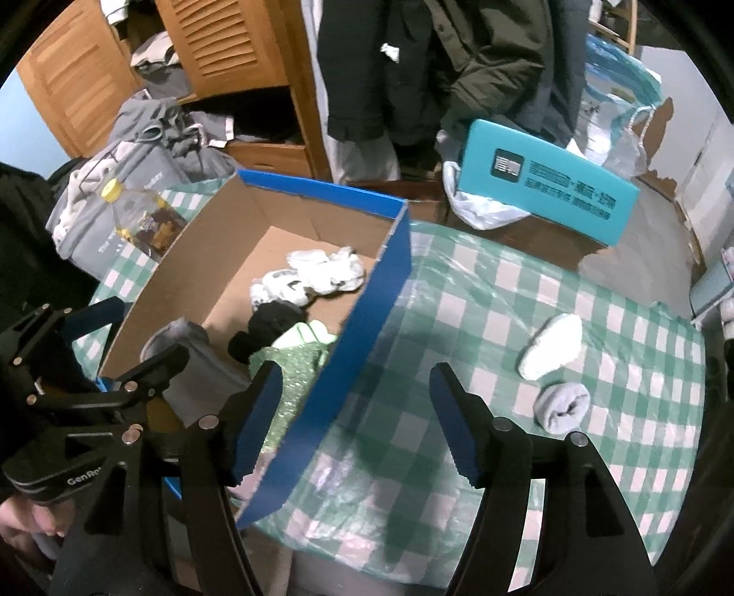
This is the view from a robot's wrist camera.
farther of the point at (534,222) and the white sock at (553,346) = The point at (534,222)
depth separation the point at (225,433) to the point at (231,241) = 270mm
depth of the point at (366,262) = 336mm
depth to the point at (512,251) = 313mm
the point at (225,433) ↔ the white sock at (553,346) distance = 300mm
sensor-to-point at (450,351) distance = 282mm
distance camera to the point at (539,317) = 286mm
